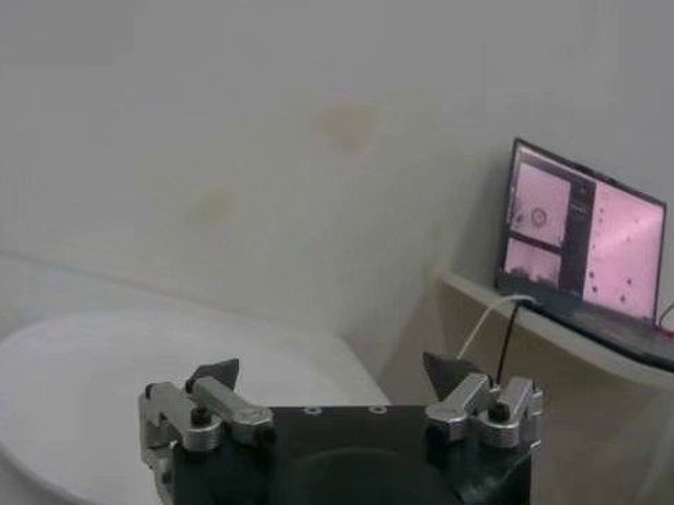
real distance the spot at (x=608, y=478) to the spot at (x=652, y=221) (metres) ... 0.57
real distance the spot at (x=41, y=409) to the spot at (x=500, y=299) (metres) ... 0.54
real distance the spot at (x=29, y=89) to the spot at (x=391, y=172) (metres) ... 0.53
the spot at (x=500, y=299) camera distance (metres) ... 0.63
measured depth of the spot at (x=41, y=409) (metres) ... 0.30
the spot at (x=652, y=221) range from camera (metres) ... 0.88
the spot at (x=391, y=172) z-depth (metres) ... 0.75
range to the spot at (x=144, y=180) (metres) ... 0.63
